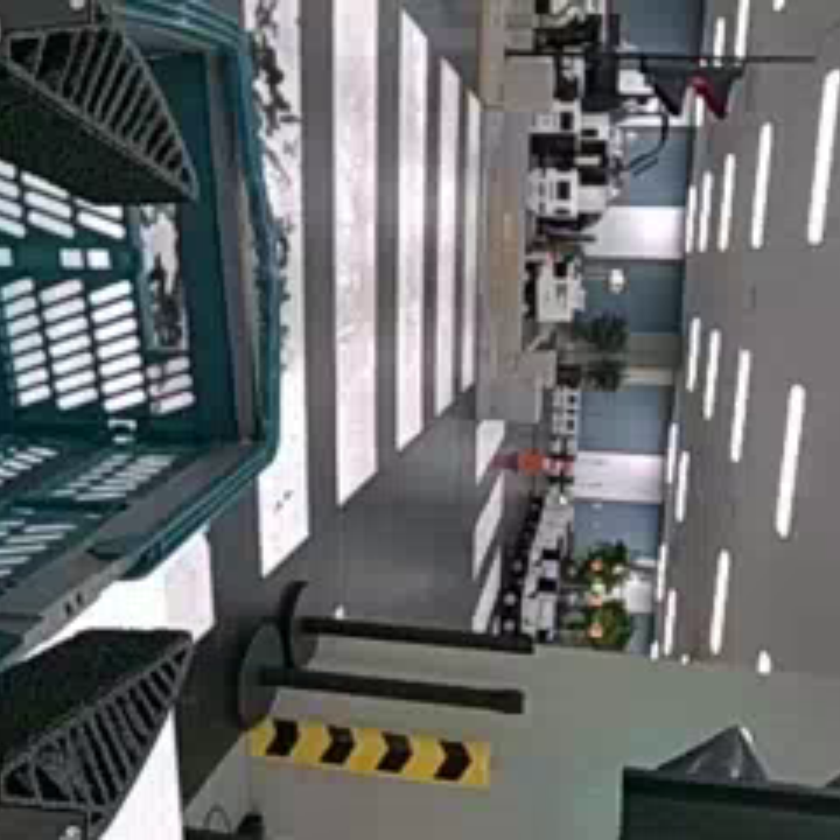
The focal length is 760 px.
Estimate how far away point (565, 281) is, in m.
9.005
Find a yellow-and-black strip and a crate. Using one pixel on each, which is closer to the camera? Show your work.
Yellow-and-black strip: at (358, 750), depth ≈ 239.6 cm
Crate: at (61, 449), depth ≈ 37.6 cm
Depths: 37.6 < 239.6
Answer: crate
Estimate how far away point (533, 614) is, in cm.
940.9
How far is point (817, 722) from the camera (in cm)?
261.8
